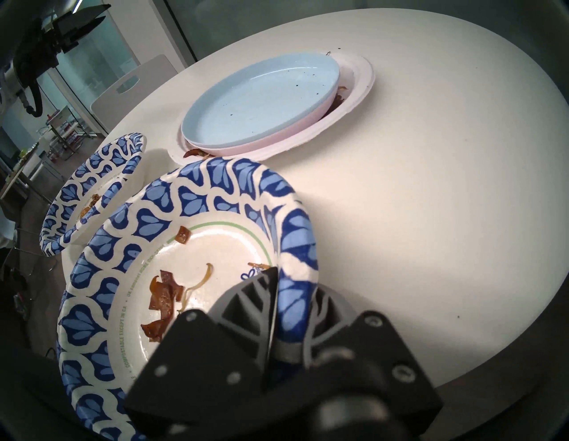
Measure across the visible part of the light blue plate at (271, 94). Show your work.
Real size: about 18.2 cm
Edges: (183, 136), (337, 63)
Apparent size = sqrt((337 - 183)^2 + (136 - 63)^2) = 170 px
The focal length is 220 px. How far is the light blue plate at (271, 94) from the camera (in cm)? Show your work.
Distance = focal length * real size / apparent size = 220 * 18.2 / 170 = 23.6 cm
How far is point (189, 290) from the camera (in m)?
0.144
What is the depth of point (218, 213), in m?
0.168
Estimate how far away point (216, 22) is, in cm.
87.5
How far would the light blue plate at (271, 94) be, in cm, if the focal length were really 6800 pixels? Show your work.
Distance = focal length * real size / apparent size = 6800 * 18.2 / 170 = 728.0 cm
